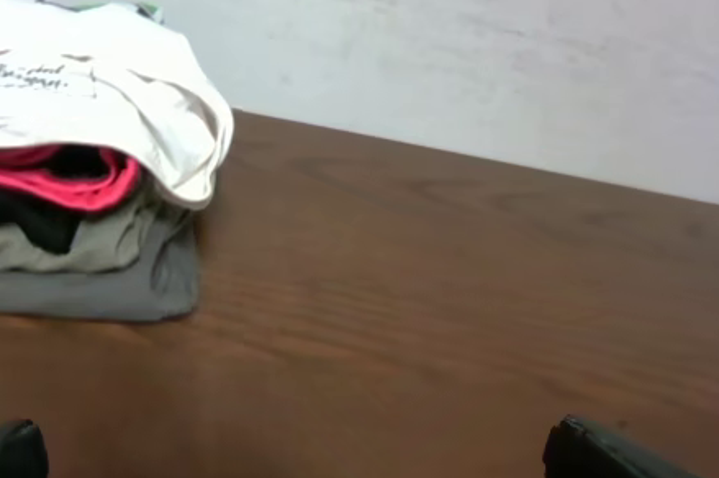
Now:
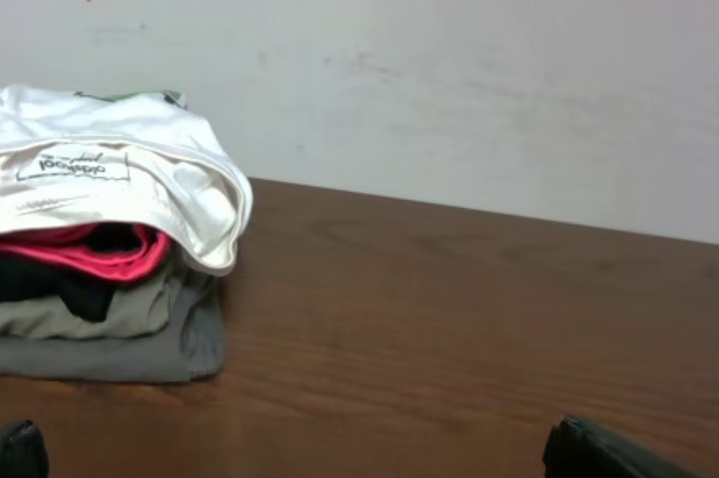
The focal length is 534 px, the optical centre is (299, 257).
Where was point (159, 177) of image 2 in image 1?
[130, 97]
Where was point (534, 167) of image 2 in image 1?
[529, 112]
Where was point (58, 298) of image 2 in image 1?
[16, 227]
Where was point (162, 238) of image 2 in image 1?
[133, 165]
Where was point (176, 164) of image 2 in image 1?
[149, 83]
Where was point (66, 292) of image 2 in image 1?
[25, 220]
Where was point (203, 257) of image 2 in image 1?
[178, 189]
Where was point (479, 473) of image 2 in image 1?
[457, 423]
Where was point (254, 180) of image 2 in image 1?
[234, 110]
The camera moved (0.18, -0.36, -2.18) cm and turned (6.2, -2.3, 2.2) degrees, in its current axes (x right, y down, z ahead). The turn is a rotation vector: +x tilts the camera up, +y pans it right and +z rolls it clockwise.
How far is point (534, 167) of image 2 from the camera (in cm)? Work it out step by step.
In image 1: (529, 112)
Lens distortion: small
Without the rotation = (529, 112) rotated by (-6.2, 2.3, -2.2) degrees = (544, 161)
Disparity in x = 544 − 534 = 10 px
Pixels from centre = 544 − 299 = 245 px
Depth = (focal length × move right − pixels from centre × move ahead) ÷ disparity = (534 × 0.18 − 245 × (-2.18)) ÷ 10 = (96.12 − (-534.1)) ÷ 10 = 630.22 ÷ 10 = 63.0 cm
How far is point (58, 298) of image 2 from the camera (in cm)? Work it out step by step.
In image 1: (16, 227)
Lens distortion: small
Without the rotation = (16, 227) rotated by (-6.2, 2.3, -2.2) degrees = (43, 295)
Disparity in x = 43 − 58 = -15 px
Pixels from centre = 43 − 299 = -256 px
Depth = (focal length × move right − pixels from centre × move ahead) ÷ disparity = (534 × 0.18 − (-256) × (-2.18)) ÷ (-15) = (96.12 − 558.08) ÷ (-15) = -461.96 ÷ (-15) = 30.8 cm
